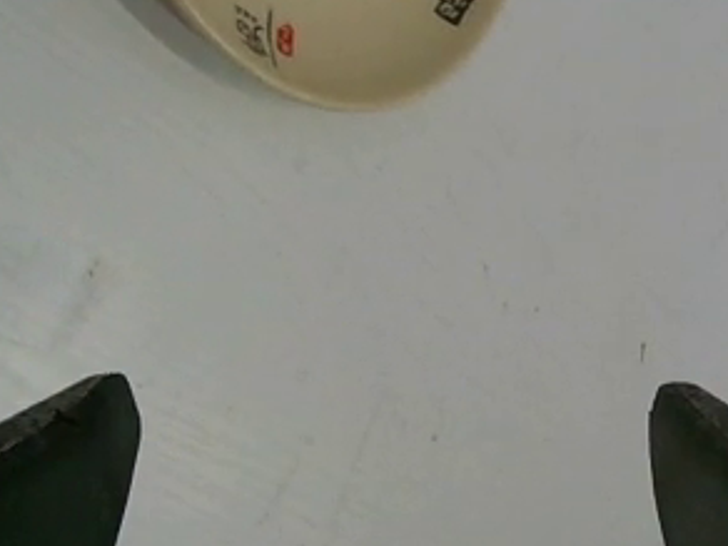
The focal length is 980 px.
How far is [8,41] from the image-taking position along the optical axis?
21.1 centimetres

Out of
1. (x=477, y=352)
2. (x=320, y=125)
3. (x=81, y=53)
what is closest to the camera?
(x=81, y=53)

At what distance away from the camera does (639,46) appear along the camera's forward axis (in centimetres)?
39.6

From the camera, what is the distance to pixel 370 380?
0.991 feet

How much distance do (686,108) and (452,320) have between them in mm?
178

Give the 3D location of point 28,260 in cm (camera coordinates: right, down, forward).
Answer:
(-7.3, -0.3, 21.9)

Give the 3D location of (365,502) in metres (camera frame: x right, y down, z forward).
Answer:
(0.001, 0.072, 0.306)

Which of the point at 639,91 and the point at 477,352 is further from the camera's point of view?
the point at 639,91

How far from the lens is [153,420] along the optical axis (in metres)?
0.247

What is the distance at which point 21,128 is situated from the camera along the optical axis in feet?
0.706

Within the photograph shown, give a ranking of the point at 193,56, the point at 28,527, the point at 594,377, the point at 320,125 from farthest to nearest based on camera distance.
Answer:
the point at 594,377, the point at 320,125, the point at 193,56, the point at 28,527

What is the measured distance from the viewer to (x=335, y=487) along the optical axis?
0.296 metres

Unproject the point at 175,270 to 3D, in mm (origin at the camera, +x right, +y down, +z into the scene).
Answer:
(-47, -1, 247)

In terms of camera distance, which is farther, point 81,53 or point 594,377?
point 594,377

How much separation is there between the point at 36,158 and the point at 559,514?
26.0 centimetres

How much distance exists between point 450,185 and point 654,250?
0.477 ft

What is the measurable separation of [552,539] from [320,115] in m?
0.209

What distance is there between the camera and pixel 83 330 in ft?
0.756

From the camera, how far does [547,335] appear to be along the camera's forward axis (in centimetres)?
37.0

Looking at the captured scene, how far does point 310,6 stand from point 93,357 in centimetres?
10.7

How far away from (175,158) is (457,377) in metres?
0.134

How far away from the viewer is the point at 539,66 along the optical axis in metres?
0.348

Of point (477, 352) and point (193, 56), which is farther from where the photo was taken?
point (477, 352)
